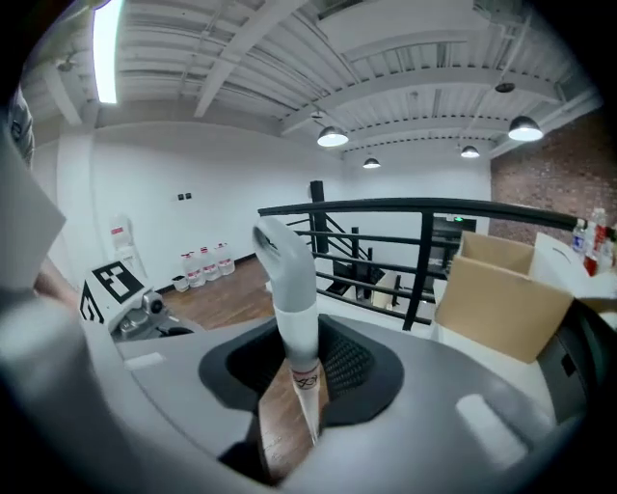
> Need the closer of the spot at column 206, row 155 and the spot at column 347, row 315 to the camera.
the spot at column 347, row 315
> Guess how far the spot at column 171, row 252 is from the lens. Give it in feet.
roughly 5.9 ft
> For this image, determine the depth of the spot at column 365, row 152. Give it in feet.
roughly 17.1 ft
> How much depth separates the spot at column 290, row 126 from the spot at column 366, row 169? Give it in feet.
roughly 8.6 ft
